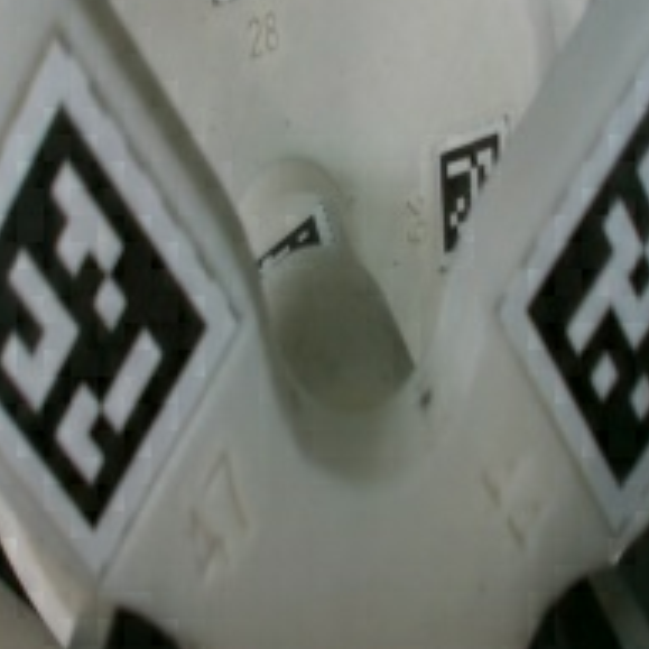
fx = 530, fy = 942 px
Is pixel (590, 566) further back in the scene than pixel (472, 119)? no
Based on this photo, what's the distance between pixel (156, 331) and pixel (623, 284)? roughly 5.3 centimetres
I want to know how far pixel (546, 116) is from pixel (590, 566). roughly 3.4 centimetres
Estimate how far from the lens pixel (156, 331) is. roughly 5.8 centimetres
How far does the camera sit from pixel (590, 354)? roughly 6.4 centimetres
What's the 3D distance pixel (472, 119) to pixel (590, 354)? roughly 11.8 centimetres
